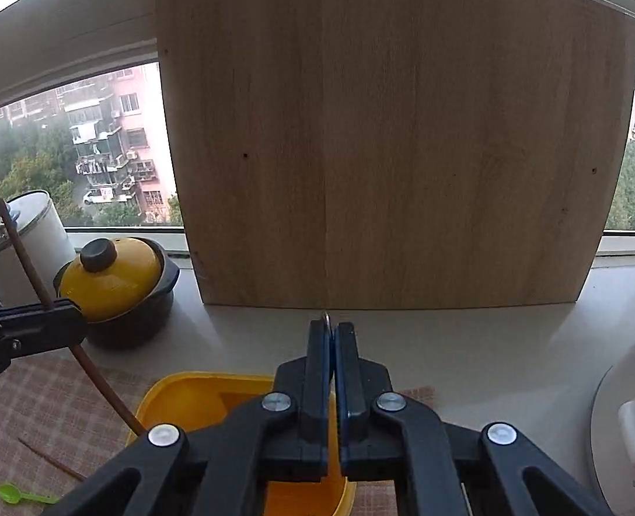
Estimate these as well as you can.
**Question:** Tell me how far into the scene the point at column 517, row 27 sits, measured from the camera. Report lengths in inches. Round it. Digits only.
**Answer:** 10

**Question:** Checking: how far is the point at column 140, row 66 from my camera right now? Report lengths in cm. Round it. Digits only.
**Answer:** 41

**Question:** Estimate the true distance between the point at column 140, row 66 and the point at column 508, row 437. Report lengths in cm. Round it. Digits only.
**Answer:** 55

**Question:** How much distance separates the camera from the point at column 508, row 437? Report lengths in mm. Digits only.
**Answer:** 65

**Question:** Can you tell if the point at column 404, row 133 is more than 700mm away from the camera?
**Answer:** no

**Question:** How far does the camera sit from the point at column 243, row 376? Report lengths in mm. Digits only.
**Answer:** 239

